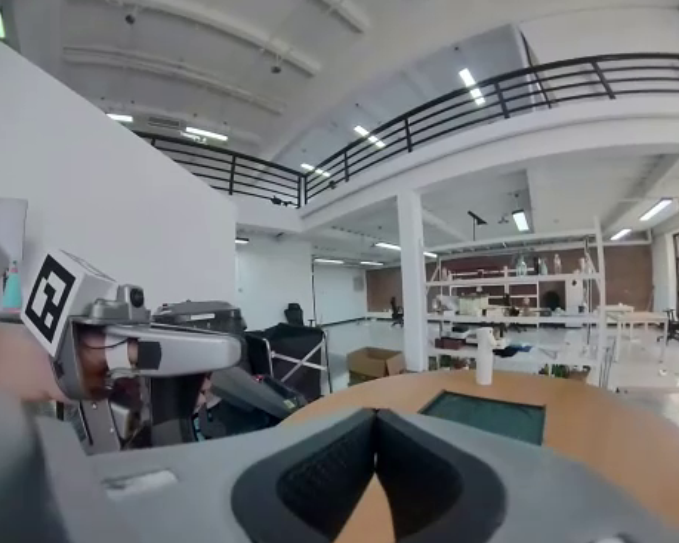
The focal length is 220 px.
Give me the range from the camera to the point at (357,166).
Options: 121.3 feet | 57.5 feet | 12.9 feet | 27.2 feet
12.9 feet
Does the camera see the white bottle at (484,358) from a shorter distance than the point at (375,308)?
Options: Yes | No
Yes
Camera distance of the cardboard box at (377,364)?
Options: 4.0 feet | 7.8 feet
7.8 feet
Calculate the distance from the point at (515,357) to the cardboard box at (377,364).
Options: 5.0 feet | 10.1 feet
5.0 feet
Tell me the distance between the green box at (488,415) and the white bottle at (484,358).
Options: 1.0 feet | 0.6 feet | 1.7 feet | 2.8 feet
1.0 feet
